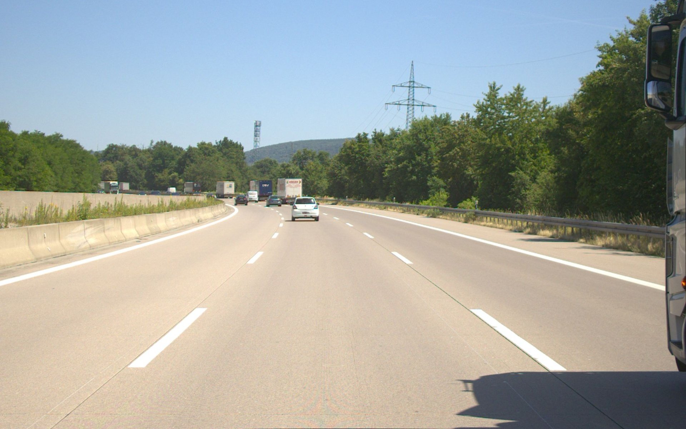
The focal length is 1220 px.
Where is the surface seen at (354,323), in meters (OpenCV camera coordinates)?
(0.17, 1.40, 15.22)

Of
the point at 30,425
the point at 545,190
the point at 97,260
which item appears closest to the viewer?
the point at 30,425

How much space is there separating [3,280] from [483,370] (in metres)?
13.8

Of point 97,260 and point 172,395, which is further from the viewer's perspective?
point 97,260

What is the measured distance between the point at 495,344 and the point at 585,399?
3551 mm

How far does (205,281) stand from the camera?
74.2 ft

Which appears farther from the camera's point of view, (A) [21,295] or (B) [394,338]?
(A) [21,295]

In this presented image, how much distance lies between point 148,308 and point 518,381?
787 centimetres

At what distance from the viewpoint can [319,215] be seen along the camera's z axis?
7435cm

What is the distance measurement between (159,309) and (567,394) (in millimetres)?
8510

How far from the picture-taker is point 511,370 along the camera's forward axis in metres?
11.1

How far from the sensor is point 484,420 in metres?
8.48

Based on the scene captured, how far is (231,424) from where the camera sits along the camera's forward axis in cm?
834

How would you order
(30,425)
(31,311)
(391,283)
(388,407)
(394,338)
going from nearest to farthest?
(30,425), (388,407), (394,338), (31,311), (391,283)

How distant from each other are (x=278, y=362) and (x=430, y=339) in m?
2.54

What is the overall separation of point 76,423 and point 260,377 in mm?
2334

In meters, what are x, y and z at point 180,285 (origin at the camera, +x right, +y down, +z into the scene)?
(-2.81, 1.31, 21.41)

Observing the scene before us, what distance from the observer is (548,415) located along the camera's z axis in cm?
878

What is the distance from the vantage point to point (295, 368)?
11119 millimetres

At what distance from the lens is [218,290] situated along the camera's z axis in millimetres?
20378

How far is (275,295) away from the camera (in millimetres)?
19560

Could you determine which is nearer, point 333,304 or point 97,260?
point 333,304

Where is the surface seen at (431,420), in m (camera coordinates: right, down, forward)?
(0.63, 1.47, 8.57)
